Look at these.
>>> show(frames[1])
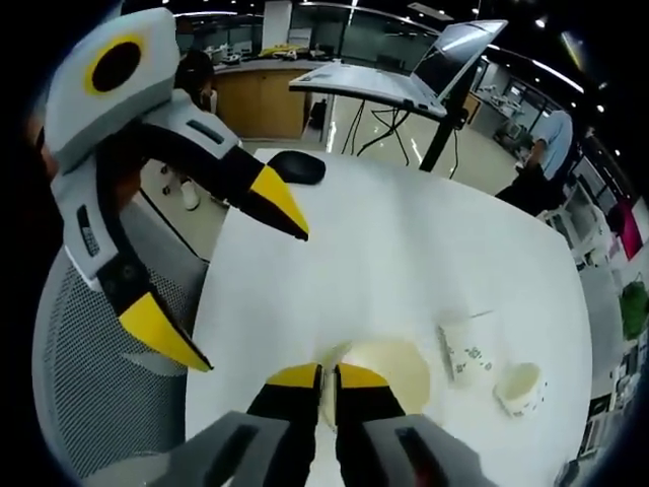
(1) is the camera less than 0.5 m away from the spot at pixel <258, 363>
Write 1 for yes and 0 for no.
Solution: 1
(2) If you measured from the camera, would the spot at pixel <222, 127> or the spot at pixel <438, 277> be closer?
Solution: The spot at pixel <222, 127>.
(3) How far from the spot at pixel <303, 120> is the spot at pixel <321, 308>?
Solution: 1.761 m.
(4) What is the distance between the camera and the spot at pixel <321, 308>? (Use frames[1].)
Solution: 0.237 m.
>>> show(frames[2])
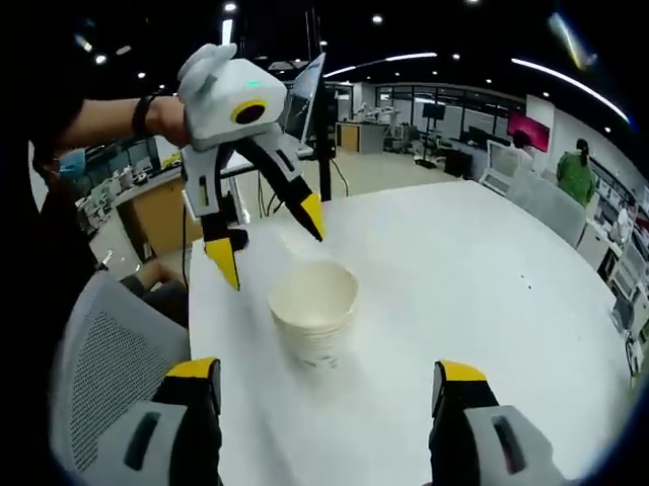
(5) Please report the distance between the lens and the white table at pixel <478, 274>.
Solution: 0.336 m.
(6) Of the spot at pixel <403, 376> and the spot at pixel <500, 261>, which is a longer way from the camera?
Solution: The spot at pixel <500, 261>.
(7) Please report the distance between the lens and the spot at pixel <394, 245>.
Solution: 0.407 m.
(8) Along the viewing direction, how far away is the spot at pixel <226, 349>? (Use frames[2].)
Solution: 0.241 m.
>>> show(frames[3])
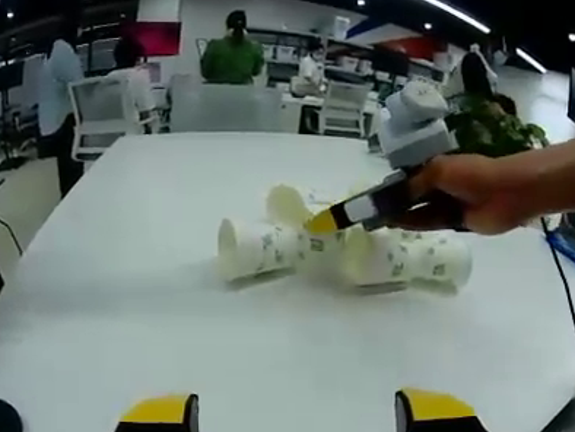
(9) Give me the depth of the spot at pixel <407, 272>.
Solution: 0.354 m.
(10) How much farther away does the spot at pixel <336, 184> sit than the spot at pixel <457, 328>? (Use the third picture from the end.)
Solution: 0.138 m.
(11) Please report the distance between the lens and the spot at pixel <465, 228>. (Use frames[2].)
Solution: 0.465 m.
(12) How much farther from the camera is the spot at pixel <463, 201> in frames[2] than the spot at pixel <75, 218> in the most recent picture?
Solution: 0.138 m.
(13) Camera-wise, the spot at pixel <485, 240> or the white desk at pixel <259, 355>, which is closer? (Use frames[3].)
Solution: The white desk at pixel <259, 355>.
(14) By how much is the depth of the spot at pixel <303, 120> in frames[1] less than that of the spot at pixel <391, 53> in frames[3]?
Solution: 2.196 m.
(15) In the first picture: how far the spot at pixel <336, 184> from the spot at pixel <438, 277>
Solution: 0.219 m.
